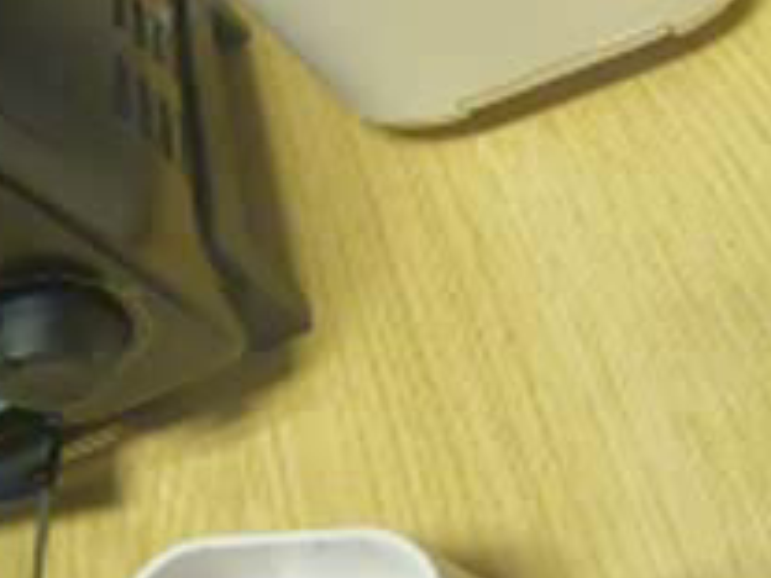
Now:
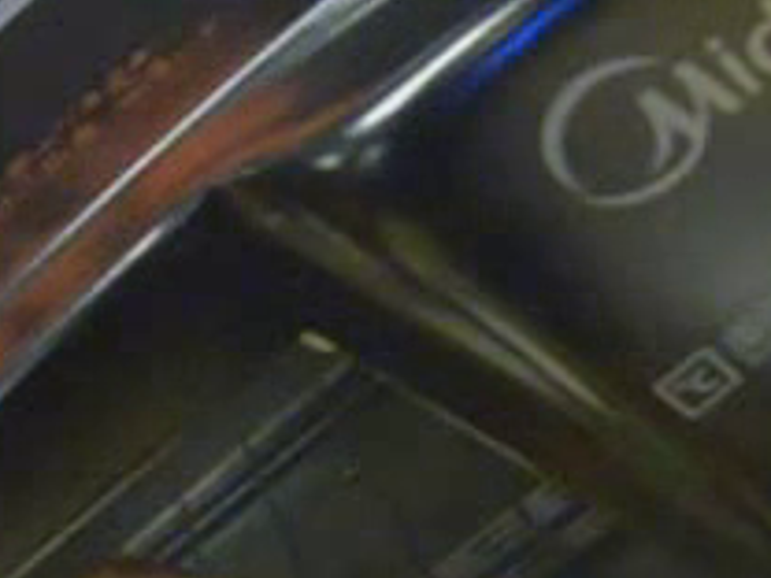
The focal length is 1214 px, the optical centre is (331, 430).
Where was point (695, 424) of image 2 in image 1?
out of view
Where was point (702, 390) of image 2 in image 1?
out of view
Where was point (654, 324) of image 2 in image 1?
out of view
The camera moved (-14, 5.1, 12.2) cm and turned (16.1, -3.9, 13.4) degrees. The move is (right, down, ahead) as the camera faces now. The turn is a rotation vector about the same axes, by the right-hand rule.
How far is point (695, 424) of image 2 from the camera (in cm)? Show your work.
In image 1: out of view, so can't triangulate
Depth: about 9.5 cm
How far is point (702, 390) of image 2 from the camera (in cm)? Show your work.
In image 1: out of view, so can't triangulate
Depth: about 9.3 cm
